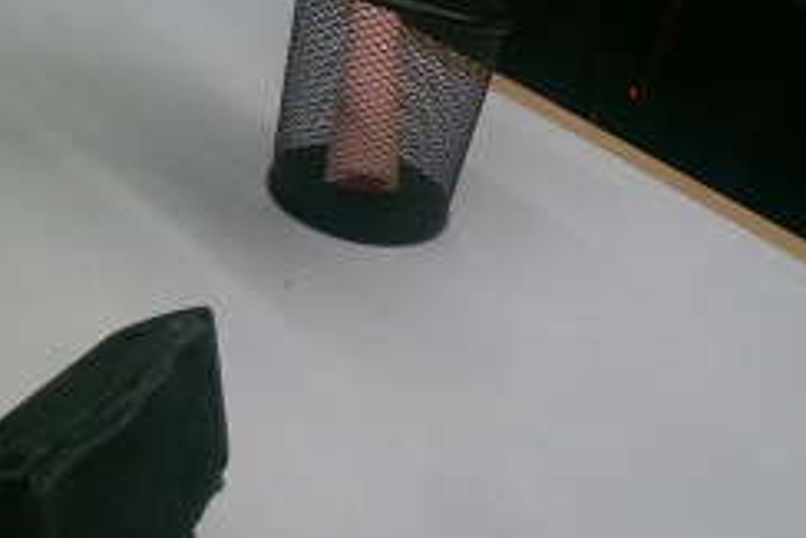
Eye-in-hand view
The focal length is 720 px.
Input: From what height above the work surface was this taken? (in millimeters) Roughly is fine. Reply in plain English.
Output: The lens's height over the work surface is 152 mm.
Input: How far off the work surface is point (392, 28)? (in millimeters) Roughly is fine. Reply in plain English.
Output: Measured up from the work surface, point (392, 28) is at 88 mm.
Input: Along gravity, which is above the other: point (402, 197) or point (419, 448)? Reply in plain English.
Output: The one that's higher is point (402, 197).
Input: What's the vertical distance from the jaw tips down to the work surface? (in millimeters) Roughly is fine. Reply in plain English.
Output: The fingertips are 91 mm off the work surface.
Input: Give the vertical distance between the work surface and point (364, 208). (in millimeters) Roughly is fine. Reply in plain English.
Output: Relative to the work surface, the height of point (364, 208) is 15 mm.
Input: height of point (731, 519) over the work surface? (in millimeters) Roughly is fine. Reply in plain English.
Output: Measured up from the work surface, point (731, 519) is at 0 mm.
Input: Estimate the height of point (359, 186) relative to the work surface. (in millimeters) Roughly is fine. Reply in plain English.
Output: Point (359, 186) is 24 mm above the work surface.
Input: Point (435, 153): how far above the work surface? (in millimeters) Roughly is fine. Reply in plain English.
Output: Point (435, 153) is 43 mm above the work surface.
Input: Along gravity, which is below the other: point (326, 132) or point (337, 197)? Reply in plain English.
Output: Of point (326, 132) and point (337, 197), point (337, 197) is lower.
